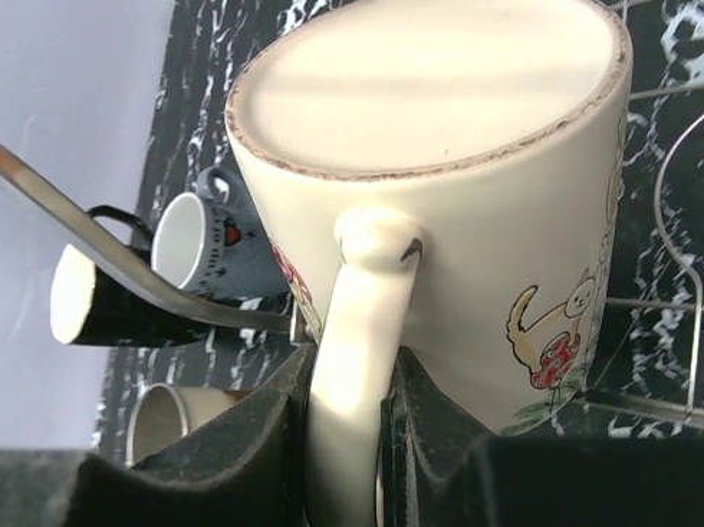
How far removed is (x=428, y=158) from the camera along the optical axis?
111mm

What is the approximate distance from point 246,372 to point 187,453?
384 mm

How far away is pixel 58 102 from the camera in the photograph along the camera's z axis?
628mm

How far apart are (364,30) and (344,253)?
7.5cm

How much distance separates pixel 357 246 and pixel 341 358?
0.85 inches

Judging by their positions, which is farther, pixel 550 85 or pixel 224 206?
pixel 224 206

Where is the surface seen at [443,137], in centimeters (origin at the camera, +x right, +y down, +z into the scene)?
(1.8, -2.5, 11.4)

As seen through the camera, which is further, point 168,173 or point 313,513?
point 168,173

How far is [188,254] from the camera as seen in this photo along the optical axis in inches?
14.90

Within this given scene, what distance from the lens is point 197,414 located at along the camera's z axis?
355mm

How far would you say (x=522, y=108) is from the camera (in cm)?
11.4

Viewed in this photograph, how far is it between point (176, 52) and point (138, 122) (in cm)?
9.6

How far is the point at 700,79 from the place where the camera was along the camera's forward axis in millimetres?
247

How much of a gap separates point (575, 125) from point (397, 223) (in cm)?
3.9

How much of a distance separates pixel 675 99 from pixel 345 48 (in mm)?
182

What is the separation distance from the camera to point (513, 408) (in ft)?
0.520

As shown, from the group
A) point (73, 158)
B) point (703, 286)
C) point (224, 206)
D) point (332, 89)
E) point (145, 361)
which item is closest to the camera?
point (332, 89)

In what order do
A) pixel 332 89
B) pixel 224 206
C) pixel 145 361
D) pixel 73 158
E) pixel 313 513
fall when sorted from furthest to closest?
pixel 73 158
pixel 145 361
pixel 224 206
pixel 332 89
pixel 313 513

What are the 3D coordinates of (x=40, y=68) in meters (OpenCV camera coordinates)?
(-0.324, -0.203, 0.614)

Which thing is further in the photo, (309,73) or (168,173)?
(168,173)

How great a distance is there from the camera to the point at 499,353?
0.466 feet

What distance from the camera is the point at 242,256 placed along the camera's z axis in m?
0.377

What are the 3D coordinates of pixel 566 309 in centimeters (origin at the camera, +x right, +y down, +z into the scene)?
(5.5, 1.2, 14.1)
